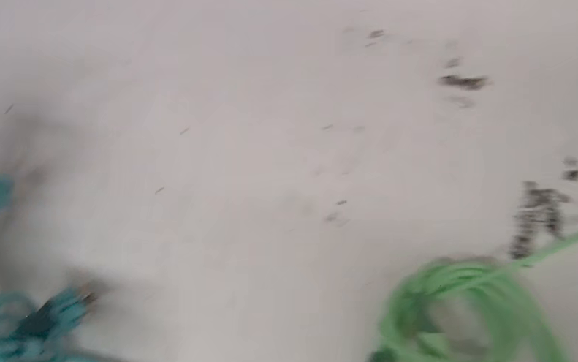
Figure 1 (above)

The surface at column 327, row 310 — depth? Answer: 24.6 centimeters
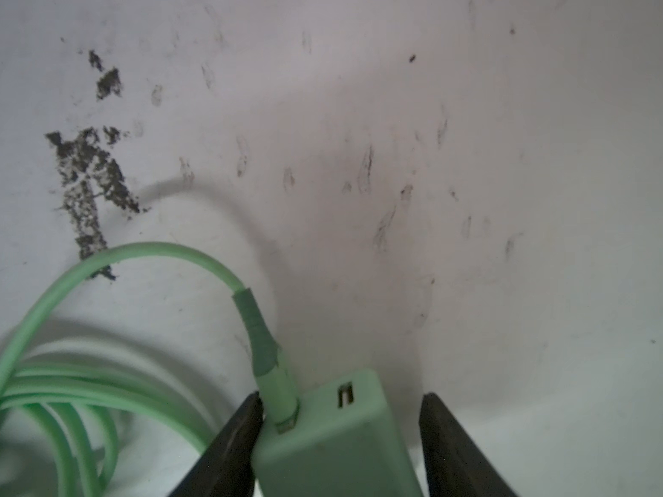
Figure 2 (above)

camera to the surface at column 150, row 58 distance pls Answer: 9.4 centimeters
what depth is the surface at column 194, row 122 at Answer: 9.5 centimeters
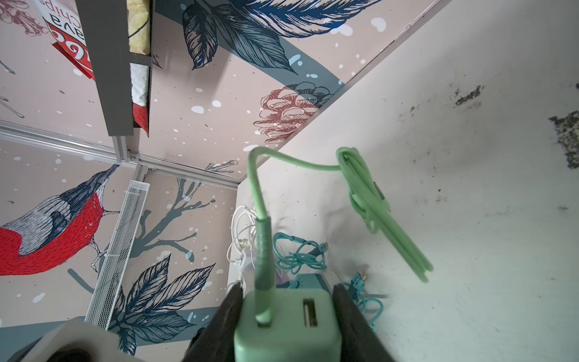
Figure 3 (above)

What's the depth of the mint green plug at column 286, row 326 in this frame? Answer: 7.5 centimeters
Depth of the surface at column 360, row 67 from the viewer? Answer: 41.4 centimeters
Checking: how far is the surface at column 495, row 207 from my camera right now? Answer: 19.6 centimeters
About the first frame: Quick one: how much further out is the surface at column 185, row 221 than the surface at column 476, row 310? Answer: 4.0 centimeters
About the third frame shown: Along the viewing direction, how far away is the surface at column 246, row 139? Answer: 65.9 centimeters
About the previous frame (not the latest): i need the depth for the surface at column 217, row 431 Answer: 10.1 centimeters
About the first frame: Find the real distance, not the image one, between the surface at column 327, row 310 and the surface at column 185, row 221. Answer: 9.4 centimeters
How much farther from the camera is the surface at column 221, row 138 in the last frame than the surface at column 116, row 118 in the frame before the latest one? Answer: 56.5 centimeters
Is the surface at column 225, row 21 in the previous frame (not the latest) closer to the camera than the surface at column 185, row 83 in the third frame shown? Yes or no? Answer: yes
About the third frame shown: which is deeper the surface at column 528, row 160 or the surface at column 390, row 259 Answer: the surface at column 390, row 259
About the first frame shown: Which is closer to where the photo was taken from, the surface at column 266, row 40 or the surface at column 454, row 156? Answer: the surface at column 454, row 156
